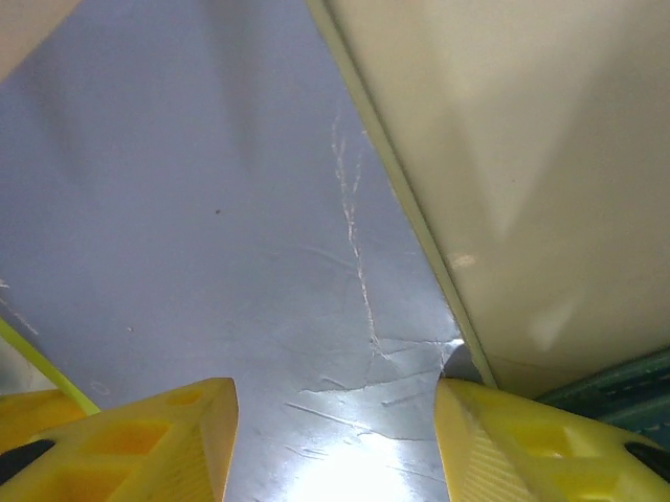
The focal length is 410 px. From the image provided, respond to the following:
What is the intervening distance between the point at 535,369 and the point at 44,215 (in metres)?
0.121

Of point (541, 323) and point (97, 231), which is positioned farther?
point (97, 231)

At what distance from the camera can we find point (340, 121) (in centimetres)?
6.6

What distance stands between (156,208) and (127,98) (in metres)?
0.024

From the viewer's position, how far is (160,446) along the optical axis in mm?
63

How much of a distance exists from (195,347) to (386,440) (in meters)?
0.058

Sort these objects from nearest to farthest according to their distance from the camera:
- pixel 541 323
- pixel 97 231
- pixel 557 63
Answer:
pixel 557 63 < pixel 541 323 < pixel 97 231

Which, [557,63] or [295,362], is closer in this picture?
[557,63]

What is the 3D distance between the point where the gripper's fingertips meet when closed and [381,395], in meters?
0.013

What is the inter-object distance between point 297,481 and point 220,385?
0.076m

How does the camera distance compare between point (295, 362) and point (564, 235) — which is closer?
point (564, 235)

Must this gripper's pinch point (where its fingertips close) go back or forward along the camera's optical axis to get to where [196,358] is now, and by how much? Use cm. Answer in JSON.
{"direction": "forward", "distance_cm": 2.3}

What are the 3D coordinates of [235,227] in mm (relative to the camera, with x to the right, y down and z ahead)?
(-20, -5, 86)

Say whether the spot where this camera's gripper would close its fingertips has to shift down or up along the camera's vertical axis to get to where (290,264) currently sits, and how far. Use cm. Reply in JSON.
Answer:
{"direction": "up", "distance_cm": 3.1}

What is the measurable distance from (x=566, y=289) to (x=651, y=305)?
0.013 m

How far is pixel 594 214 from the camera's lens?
0.200 feet

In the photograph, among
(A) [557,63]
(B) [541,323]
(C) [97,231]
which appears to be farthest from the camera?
(C) [97,231]

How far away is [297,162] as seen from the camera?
2.84 inches

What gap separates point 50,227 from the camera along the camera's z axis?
0.347 ft

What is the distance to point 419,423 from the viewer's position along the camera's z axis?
4.01 inches

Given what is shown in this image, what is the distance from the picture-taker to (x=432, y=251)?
0.074m

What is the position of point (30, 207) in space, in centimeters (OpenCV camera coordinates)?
(-7.7, -1.1, 10.4)

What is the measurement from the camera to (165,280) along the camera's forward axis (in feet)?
0.337

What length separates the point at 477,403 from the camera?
7.8 centimetres

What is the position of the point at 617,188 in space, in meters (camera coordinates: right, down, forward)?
(0.041, -0.009, 0.058)

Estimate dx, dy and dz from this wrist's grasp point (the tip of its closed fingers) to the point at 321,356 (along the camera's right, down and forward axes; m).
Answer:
(-0.004, -0.008, 0.006)

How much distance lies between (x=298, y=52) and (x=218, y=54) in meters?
0.014
